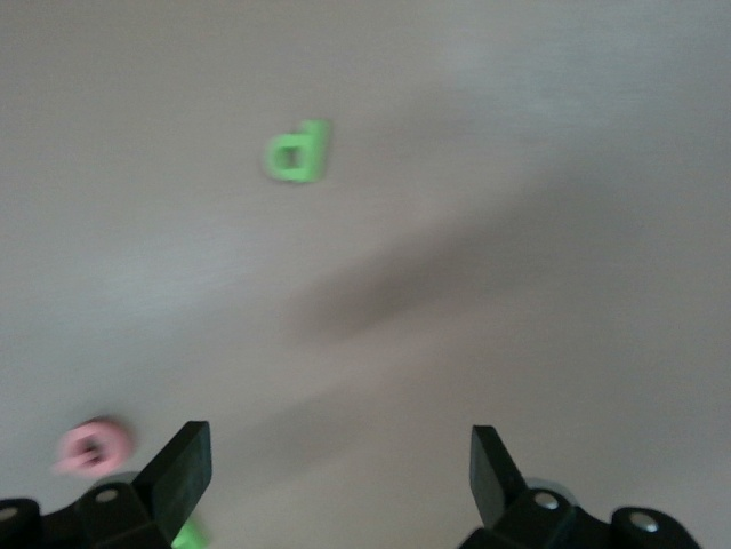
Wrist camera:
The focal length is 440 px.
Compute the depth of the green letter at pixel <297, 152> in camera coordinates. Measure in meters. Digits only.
0.241
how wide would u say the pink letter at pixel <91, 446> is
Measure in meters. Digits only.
0.044
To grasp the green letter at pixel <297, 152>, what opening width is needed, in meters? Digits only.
0.032
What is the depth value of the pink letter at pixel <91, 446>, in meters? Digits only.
0.264
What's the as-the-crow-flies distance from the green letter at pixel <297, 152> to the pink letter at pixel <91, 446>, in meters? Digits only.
0.214
